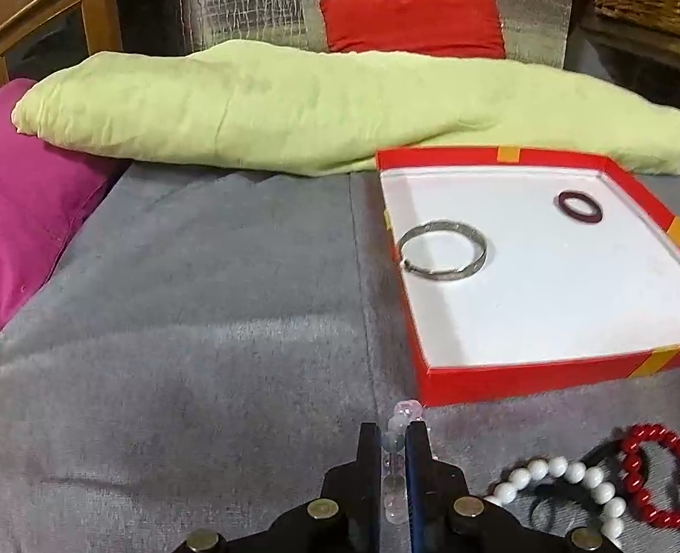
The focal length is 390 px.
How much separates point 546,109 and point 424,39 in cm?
48.2

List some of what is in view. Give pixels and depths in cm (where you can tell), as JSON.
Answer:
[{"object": "clear bead bracelet", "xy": [406, 411]}, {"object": "white bead bracelet", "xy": [569, 485]}, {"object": "silver bangle", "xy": [442, 257]}, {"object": "dark maroon ring", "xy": [580, 207]}, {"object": "red tray", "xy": [544, 378], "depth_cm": 16.4}, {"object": "light green folded blanket", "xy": [325, 112], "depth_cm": 37.5}]

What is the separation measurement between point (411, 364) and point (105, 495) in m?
0.187

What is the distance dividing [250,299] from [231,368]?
5.8 centimetres

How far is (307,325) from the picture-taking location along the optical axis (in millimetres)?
234

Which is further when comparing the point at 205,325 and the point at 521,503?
the point at 205,325

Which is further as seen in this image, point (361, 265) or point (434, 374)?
point (361, 265)

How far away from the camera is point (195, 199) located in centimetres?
38.1

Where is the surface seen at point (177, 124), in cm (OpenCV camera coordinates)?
(-16.9, -16.1, 35.1)

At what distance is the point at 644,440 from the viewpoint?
13.5 centimetres

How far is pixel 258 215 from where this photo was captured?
1.128ft

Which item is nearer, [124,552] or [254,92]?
[124,552]

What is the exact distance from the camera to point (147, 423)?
18.8cm

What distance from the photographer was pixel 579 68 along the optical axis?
83.9 cm

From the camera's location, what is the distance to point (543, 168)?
36.4 centimetres

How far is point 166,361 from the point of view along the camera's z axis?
0.729 feet

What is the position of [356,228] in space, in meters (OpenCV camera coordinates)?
(0.013, -0.040, 0.314)

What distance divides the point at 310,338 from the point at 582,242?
0.226 metres
